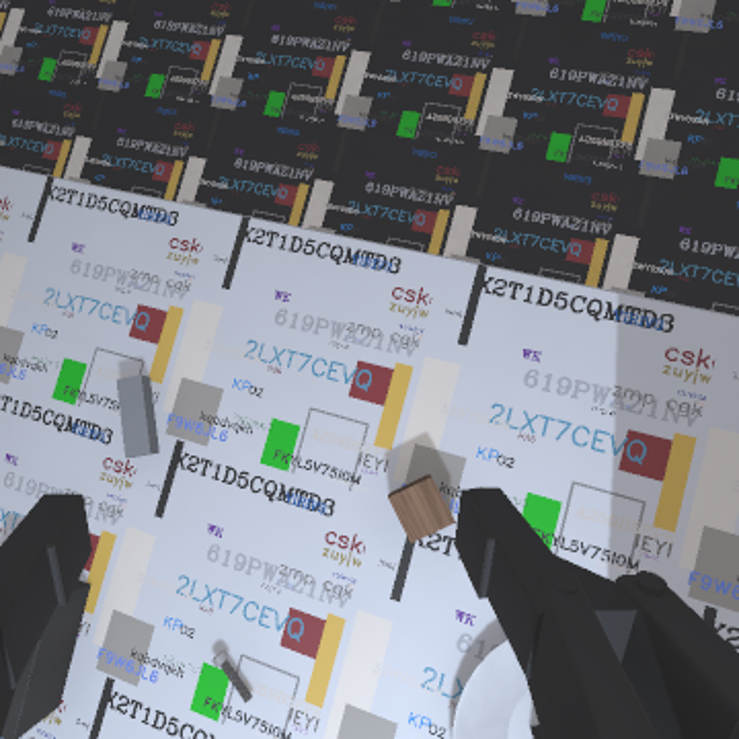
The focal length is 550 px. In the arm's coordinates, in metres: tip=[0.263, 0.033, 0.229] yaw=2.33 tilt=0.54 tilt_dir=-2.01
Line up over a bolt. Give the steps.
Bolt: pixel (232, 674)
Going straight down, the gripper lands at: (363, 462)
Gap right in the picture: about -0.103 m
Gap up in the picture: about -0.160 m
Picture right, in the arm's axes = (cos(yaw), sin(yaw)) = (cos(2.33), sin(2.33)) = (-0.688, 0.725)
Picture up, in the arm's axes = (-sin(yaw), cos(yaw)) = (-0.725, -0.688)
Move = gap right * picture right + gap up * picture up = -0.103 * (-0.688, 0.725) + (-0.160) * (-0.725, -0.688) = (0.187, 0.035) m
Goal = tip + move = (0.263, 0.033) + (0.187, 0.035) = (0.450, 0.068) m
Length of the move = sqrt(0.187^2 + 0.035^2) = 0.190 m
Lined up before the move (within 0.02 m)? 0.190 >= 0.02, so no
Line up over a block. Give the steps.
Block: pixel (419, 508)
Going straight down, the gripper lands at: (363, 462)
Gap right in the picture: about 0.040 m
Gap up in the picture: about -0.030 m
Picture right, in the arm's axes = (cos(yaw), sin(yaw)) = (cos(2.33), sin(2.33)) = (-0.688, 0.725)
Picture up, in the arm's axes = (-sin(yaw), cos(yaw)) = (-0.725, -0.688)
Move = gap right * picture right + gap up * picture up = 0.040 * (-0.688, 0.725) + (-0.030) * (-0.725, -0.688) = (-0.006, 0.050) m
Goal = tip + move = (0.263, 0.033) + (-0.006, 0.050) = (0.257, 0.083) m
Length of the move = sqrt((-0.006)^2 + 0.050^2) = 0.050 m
Lined up before the move (within 0.02 m)? 0.050 >= 0.02, so no
